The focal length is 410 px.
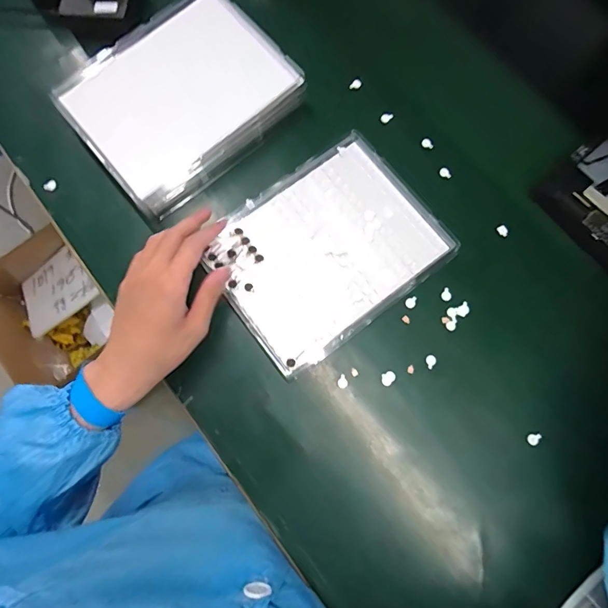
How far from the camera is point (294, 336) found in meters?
0.394

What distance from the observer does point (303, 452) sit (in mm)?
377

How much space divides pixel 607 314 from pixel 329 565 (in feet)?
1.143

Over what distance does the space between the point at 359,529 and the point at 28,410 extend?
0.293 metres

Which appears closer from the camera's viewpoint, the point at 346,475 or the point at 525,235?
the point at 346,475

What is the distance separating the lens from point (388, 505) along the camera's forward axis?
0.364 meters

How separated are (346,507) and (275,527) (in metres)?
0.065

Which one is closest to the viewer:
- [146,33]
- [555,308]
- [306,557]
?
[306,557]

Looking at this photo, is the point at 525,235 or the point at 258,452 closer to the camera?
the point at 258,452

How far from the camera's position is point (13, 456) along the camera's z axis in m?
0.308

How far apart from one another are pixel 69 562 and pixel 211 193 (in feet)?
1.113

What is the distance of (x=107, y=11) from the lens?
0.460 meters

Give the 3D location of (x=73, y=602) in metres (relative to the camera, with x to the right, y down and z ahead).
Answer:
(-0.122, 0.158, 0.219)

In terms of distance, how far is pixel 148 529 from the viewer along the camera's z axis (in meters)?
0.296

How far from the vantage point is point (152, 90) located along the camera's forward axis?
1.555 ft

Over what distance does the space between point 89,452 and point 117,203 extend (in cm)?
23.6

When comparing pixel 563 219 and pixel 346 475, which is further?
pixel 563 219

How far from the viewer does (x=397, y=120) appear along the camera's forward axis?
1.506 ft

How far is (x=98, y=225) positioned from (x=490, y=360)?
411 millimetres

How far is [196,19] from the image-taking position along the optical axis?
1.489 feet

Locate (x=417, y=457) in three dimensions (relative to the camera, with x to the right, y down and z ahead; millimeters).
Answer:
(103, 139, 374)

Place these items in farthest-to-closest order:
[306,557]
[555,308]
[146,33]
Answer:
1. [146,33]
2. [555,308]
3. [306,557]

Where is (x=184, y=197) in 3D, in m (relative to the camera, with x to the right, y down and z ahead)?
(-0.124, -0.110, 0.427)
